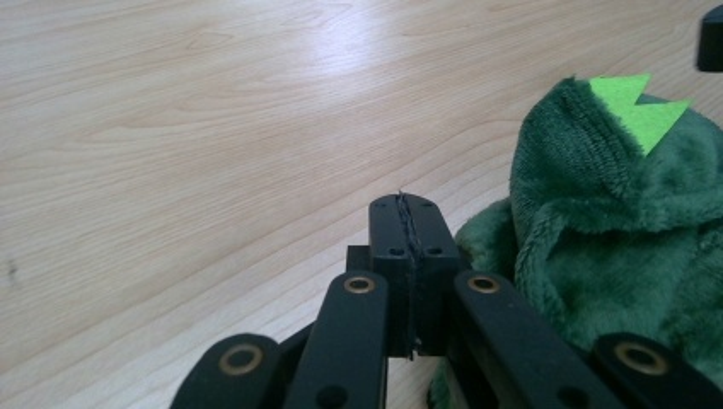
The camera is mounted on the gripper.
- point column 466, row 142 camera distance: 9.1 inches.
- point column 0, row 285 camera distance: 6.3 inches.
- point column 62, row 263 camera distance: 6.6 inches.
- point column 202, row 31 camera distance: 10.1 inches.
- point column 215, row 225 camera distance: 7.2 inches.
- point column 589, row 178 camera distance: 4.1 inches.
